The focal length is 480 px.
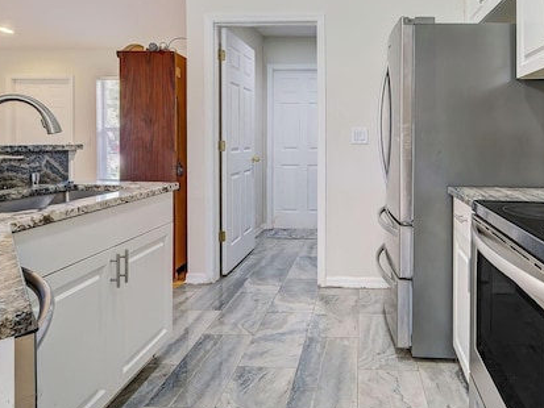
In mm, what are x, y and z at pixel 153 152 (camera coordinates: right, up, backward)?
(-885, 392, -3608)

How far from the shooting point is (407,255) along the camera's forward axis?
228 cm

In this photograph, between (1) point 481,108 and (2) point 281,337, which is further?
(2) point 281,337

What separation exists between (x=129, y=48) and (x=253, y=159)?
1557 millimetres

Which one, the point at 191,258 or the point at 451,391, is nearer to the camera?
the point at 451,391

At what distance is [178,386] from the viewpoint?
2077mm

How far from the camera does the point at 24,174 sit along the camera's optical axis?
7.03 feet

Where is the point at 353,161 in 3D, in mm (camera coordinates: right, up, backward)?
(589, 309, -3424)

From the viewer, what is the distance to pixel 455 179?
7.22ft

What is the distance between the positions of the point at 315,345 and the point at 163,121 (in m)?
2.01

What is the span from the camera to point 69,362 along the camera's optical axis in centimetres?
148

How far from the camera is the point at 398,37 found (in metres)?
2.26

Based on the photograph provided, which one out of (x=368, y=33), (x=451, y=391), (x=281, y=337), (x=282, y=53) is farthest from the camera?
(x=282, y=53)

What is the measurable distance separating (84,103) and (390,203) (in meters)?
5.63

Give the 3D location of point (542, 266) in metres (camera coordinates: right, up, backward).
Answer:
(0.57, -0.13, -1.01)

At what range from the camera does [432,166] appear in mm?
2205

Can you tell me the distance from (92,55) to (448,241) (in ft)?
20.3

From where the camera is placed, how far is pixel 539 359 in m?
1.05

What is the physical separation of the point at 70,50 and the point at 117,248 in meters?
6.12

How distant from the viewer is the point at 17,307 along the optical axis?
1.90 ft

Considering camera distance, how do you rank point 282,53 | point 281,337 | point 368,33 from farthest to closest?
point 282,53
point 368,33
point 281,337

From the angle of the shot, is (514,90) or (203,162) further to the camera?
(203,162)

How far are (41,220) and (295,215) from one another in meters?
4.89
